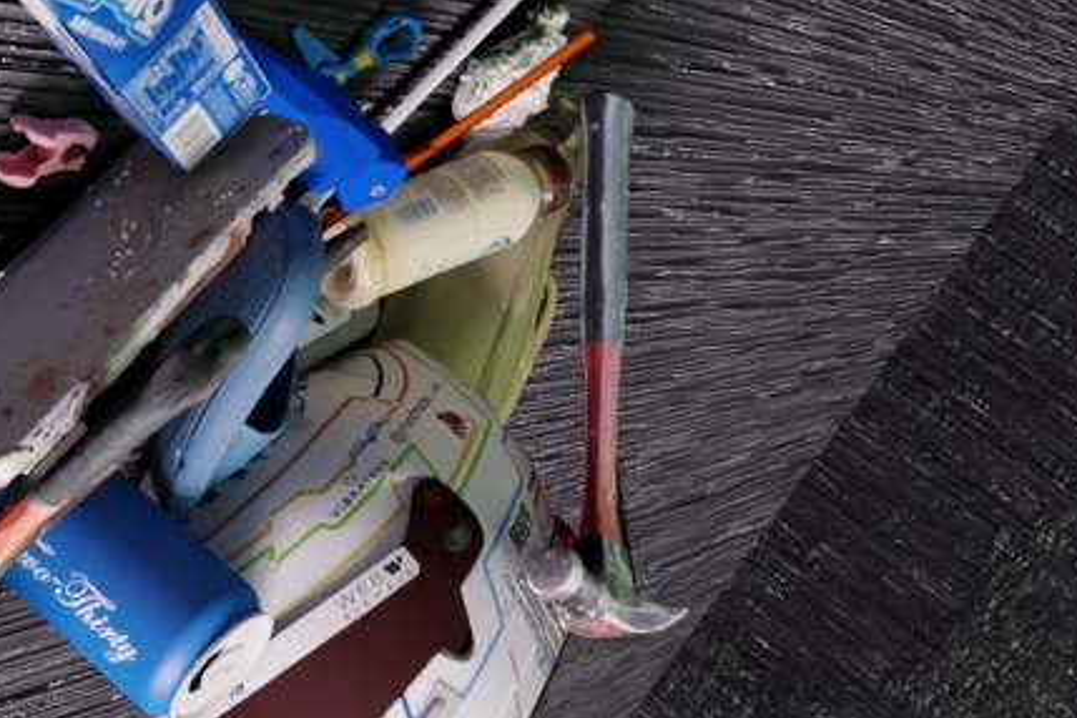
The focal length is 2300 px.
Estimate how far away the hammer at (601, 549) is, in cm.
129.7
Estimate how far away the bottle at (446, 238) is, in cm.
127.3
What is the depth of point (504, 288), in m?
1.379
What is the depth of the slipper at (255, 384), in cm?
112.6
